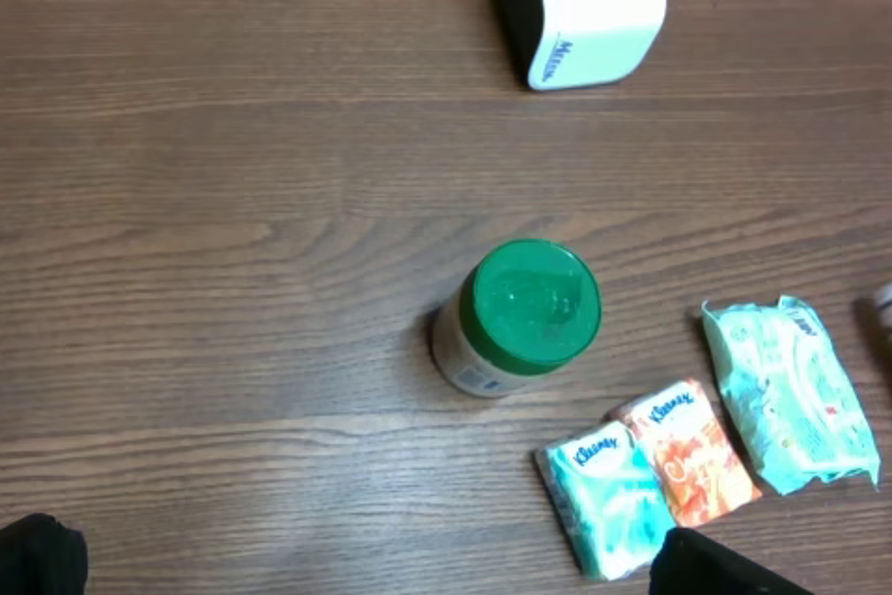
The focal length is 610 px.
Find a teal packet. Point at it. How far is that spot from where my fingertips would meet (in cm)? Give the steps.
Where the fingertips would meet: at (359, 552), depth ≈ 9.5 cm
Teal packet: at (794, 403), depth ≈ 35.8 cm
Ahead = object depth - fingertip depth = 35.8 - 9.5 = 26.3 cm
Right of the fingertips ≈ 25.6 cm
Down from the fingertips ≈ 0.6 cm
Total distance = sqrt(ahead^2 + right^2 + down^2) = sqrt(26.3^2 + 25.6^2 + 0.6^2) = 36.7 cm
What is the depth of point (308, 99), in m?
0.406
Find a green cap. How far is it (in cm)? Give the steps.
Location: (532, 291)
Edge pixels: (483, 355), (579, 259)
Size in the image = sqrt((579 - 483)^2 + (355 - 259)^2) = 136 px
Real size ≈ 6.9 cm
Depth = focal length * real size / size in the image = 610 * 6.9 / 136 = 30.9 cm
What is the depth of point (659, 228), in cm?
41.3
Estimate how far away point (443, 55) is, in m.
0.431
